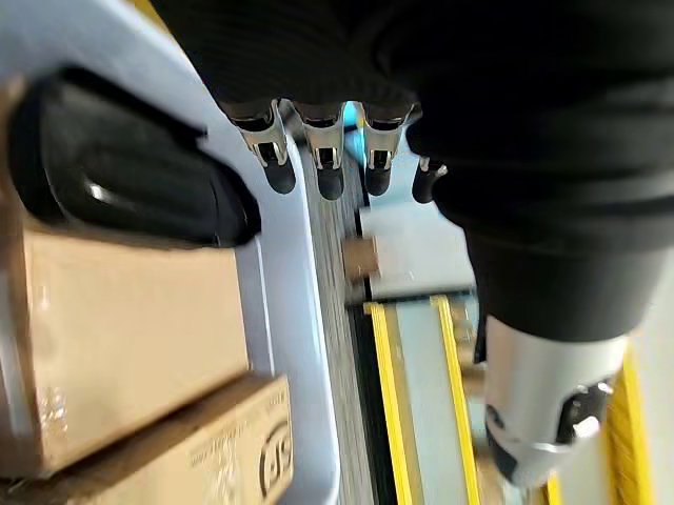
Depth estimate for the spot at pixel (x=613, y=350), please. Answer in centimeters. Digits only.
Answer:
6.2
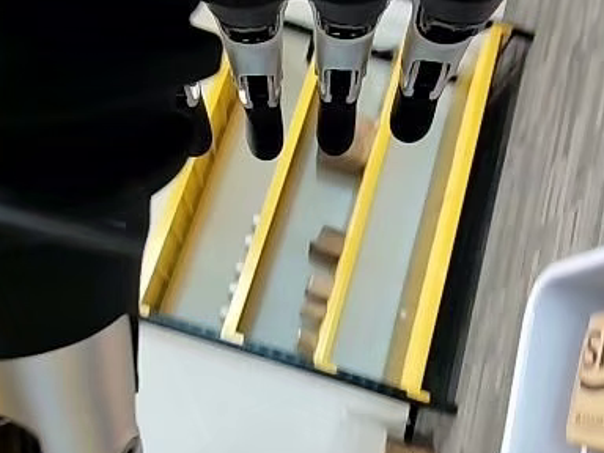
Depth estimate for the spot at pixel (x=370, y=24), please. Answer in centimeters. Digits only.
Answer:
13.4
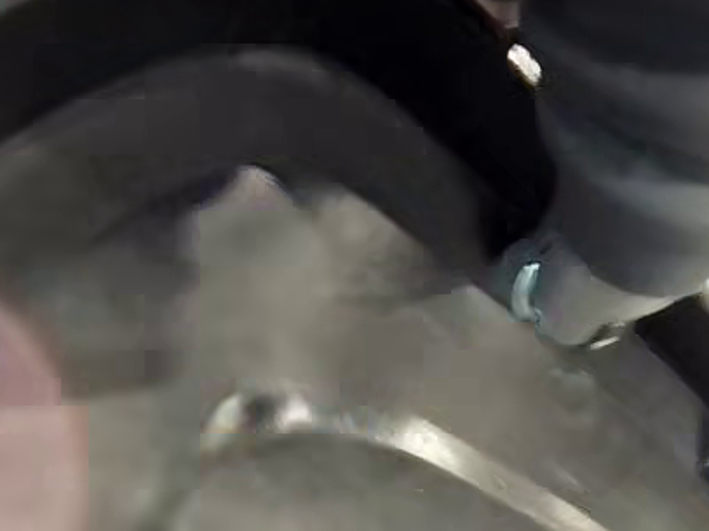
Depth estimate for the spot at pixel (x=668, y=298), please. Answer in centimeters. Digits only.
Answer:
8.3
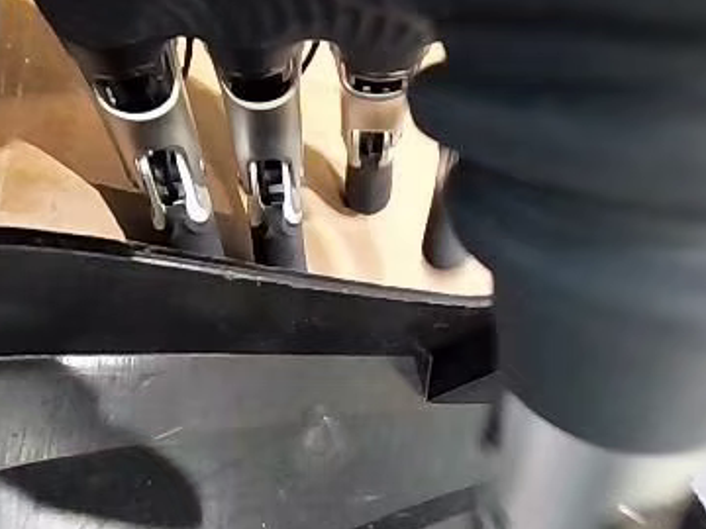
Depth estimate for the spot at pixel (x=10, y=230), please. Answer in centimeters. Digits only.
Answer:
8.7
